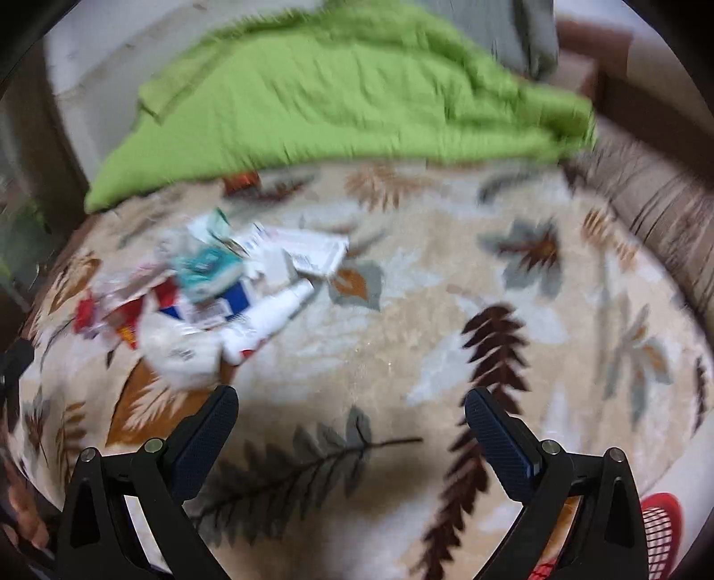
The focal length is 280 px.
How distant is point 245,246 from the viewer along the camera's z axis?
0.890 ft

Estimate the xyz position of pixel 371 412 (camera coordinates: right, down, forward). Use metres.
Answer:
(0.013, 0.069, 0.173)

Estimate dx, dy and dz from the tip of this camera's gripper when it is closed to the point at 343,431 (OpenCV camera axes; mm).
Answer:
(-7, 44, 37)

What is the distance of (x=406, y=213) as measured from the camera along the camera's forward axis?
298 millimetres

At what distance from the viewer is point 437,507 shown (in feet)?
0.426

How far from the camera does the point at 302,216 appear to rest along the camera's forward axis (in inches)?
12.97

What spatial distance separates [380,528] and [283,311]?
0.178 m

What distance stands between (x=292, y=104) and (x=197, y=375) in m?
0.533

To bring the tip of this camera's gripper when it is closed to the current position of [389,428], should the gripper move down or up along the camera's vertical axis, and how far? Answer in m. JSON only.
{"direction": "down", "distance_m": 0.041}

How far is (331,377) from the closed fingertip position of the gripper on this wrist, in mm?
67

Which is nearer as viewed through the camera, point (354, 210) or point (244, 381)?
point (244, 381)

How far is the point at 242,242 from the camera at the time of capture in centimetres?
27.0

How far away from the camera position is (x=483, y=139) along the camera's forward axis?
40.1 centimetres

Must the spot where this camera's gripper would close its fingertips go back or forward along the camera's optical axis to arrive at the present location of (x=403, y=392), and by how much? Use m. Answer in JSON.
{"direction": "forward", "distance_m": 0.051}

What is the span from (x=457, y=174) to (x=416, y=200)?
0.161m

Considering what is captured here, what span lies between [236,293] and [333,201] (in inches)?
7.70

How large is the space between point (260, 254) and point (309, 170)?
24.0 cm

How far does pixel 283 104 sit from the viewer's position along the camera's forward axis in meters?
0.430

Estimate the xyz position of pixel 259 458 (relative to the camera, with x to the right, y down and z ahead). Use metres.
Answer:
(-0.062, 0.100, 0.155)

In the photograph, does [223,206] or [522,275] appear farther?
[223,206]

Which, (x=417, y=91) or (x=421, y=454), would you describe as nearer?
(x=421, y=454)

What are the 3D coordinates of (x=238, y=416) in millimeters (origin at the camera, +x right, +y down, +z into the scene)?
(-82, 78, 175)

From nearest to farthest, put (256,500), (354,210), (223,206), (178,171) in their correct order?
(256,500), (354,210), (223,206), (178,171)

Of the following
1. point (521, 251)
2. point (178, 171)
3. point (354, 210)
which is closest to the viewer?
point (521, 251)

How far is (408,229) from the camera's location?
0.281m

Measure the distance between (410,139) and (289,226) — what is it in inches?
10.99

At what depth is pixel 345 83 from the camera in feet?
1.381
